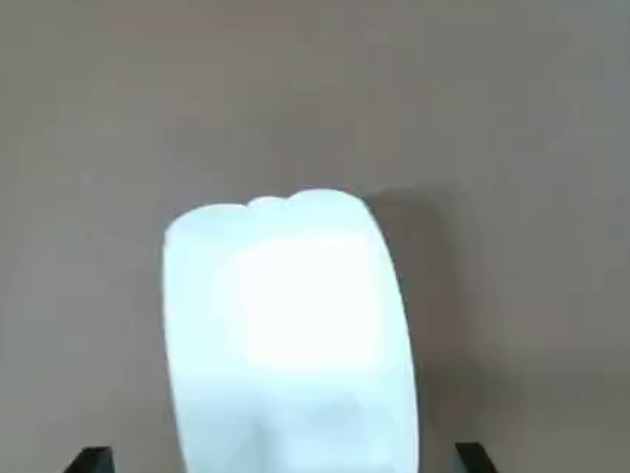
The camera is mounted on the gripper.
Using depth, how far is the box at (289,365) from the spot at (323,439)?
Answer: ~3.7 centimeters
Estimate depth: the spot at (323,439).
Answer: ~25.7 centimeters
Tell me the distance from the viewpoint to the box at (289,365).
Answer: ~26.1 centimeters
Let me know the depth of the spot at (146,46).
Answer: ~31.1 centimeters
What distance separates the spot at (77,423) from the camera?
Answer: ~32.7 centimeters
